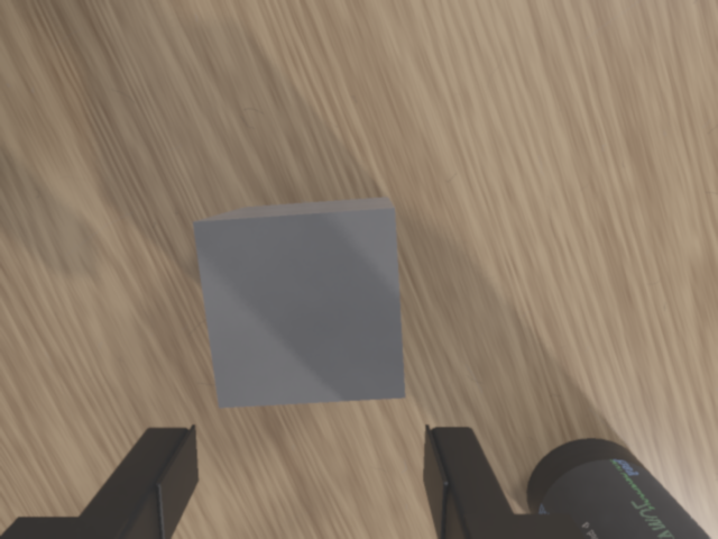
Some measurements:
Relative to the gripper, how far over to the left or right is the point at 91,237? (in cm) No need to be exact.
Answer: About 9 cm to the left, I think.
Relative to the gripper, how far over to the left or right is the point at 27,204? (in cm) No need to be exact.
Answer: About 11 cm to the left, I think.
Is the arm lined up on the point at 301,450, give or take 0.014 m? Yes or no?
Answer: no
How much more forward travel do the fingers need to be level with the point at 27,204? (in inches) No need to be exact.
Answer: The point at 27,204: 2 in.
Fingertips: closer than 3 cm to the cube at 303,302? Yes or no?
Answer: no
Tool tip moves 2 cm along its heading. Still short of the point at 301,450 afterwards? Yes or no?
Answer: yes
